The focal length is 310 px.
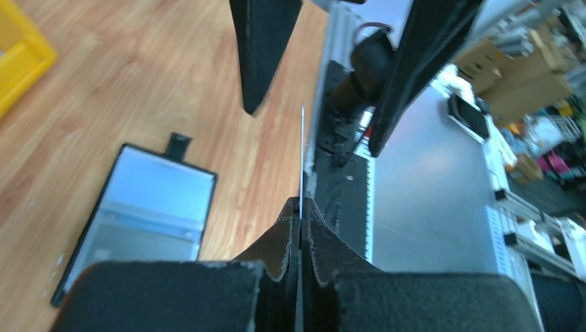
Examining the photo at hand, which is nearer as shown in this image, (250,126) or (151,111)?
(151,111)

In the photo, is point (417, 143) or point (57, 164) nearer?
point (57, 164)

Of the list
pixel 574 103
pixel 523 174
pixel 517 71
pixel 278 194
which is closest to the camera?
pixel 278 194

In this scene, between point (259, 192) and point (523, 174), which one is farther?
point (523, 174)

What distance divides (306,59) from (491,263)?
1.741ft

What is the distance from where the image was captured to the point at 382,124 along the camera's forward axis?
0.437ft

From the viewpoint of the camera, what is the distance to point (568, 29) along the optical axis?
329.6cm

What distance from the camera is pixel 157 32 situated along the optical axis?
406mm

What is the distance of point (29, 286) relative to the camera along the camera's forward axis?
24.8 centimetres

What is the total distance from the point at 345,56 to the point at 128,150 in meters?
0.44

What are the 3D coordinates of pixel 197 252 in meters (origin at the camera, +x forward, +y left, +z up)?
(0.316, 0.096, -0.087)

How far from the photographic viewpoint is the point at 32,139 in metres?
0.29

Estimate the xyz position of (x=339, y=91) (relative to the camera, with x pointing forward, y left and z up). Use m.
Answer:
(0.492, -0.075, 0.118)

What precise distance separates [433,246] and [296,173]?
279 mm

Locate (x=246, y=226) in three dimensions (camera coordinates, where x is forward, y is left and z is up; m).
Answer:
(0.364, 0.054, -0.070)

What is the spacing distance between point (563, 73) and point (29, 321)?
3543 mm

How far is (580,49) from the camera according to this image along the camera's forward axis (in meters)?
3.27

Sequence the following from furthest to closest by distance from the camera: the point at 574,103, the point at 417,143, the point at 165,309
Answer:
the point at 574,103 → the point at 417,143 → the point at 165,309

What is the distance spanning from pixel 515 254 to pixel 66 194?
2.640ft

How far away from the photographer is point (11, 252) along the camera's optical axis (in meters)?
0.25

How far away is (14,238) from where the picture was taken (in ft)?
0.84

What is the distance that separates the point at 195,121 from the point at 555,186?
14.041 feet

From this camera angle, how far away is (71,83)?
0.33m
